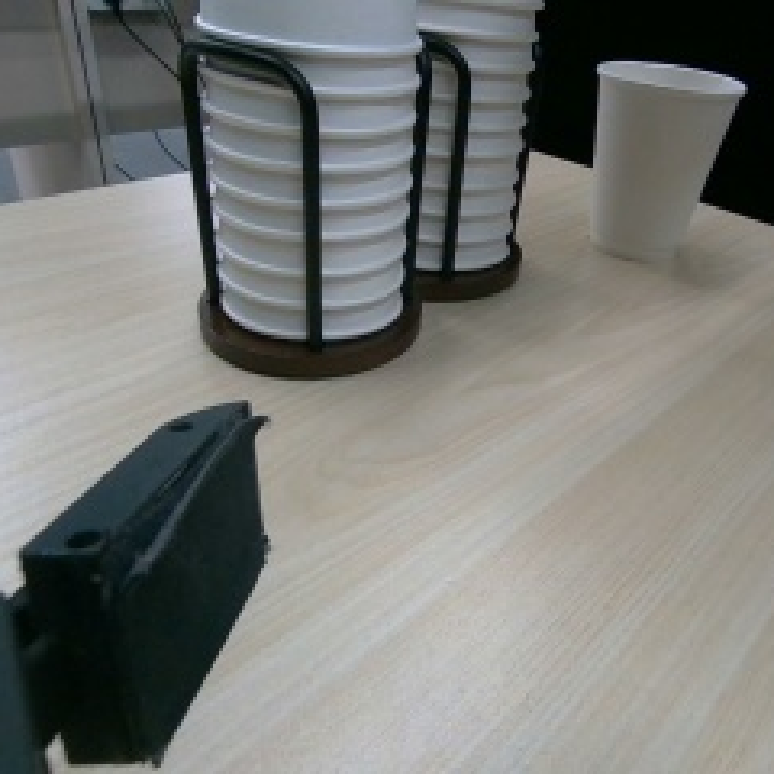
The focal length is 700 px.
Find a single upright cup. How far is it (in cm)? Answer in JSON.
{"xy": [662, 153], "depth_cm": 38.9}
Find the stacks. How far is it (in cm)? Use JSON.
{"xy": [266, 188], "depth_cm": 25.3}
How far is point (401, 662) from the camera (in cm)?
19.0
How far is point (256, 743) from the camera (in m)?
0.168
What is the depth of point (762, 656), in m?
0.204
